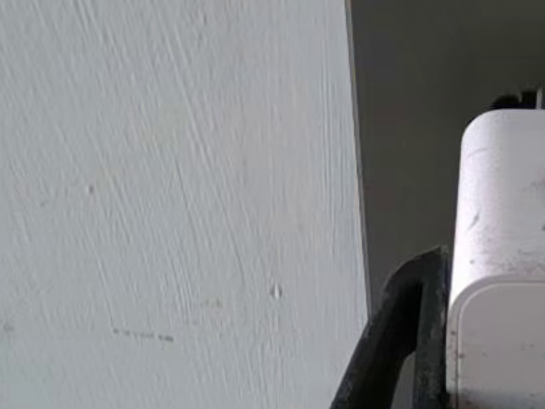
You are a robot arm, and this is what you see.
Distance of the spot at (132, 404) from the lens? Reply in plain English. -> Seen from the camera, the spot at (132, 404) lies at a depth of 0.207 meters.
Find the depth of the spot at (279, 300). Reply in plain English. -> Measured from the camera, the spot at (279, 300) is 0.186 meters away.
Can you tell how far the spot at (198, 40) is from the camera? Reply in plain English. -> Along the camera's viewing axis, the spot at (198, 40) is 0.165 meters out.
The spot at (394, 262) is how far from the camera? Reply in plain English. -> The distance between the camera and the spot at (394, 262) comes out to 0.160 meters.
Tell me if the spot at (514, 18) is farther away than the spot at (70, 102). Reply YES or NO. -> NO
